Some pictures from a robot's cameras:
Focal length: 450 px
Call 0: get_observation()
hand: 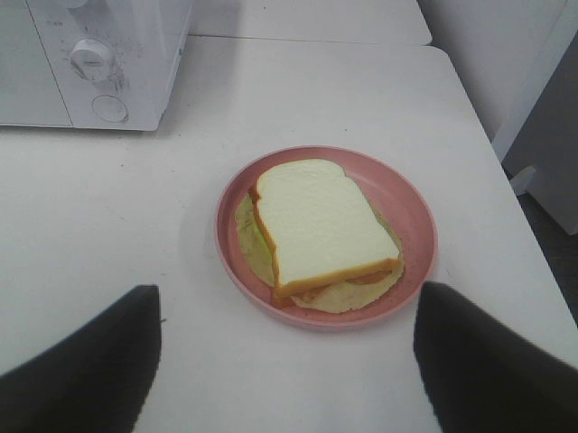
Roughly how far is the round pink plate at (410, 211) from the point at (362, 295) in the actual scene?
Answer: roughly 11.8 centimetres
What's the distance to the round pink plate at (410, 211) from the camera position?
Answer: roughly 44.7 centimetres
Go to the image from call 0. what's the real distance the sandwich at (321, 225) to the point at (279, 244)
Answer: roughly 4.4 centimetres
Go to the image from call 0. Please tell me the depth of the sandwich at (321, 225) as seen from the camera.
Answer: roughly 38.9 centimetres
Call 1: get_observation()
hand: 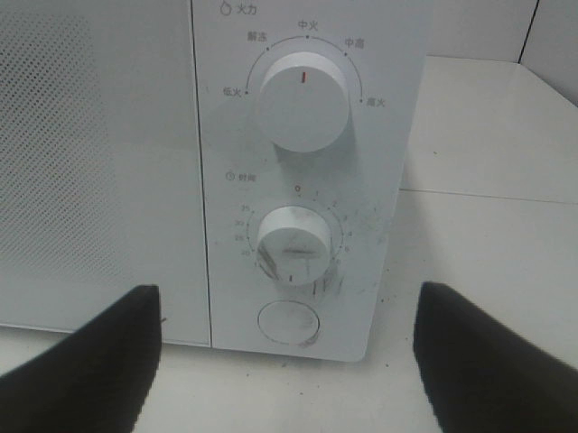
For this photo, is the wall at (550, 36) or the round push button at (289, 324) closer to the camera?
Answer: the round push button
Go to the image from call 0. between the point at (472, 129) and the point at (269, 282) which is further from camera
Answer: the point at (472, 129)
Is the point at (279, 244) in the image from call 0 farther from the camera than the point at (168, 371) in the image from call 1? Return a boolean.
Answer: true
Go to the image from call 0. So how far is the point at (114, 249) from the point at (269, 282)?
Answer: roughly 15.5 centimetres
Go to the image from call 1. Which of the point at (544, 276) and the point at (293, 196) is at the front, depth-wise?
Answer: the point at (293, 196)
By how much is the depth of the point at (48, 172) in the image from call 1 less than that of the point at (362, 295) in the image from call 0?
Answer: 14.3 centimetres
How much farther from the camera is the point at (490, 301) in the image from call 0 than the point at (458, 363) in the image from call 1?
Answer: 30.5 centimetres
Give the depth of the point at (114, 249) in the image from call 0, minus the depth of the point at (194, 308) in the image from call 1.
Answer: 15.8 centimetres
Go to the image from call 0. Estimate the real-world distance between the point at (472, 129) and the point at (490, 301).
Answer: roughly 25.3 centimetres
